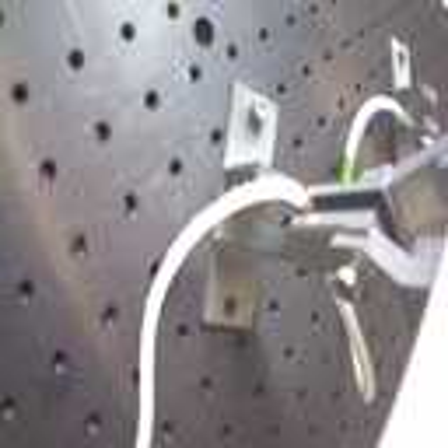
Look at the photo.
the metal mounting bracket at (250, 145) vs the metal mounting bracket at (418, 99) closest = The metal mounting bracket at (250, 145).
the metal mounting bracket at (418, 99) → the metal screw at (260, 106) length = 6.0 in.
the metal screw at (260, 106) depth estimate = 7.1 in.
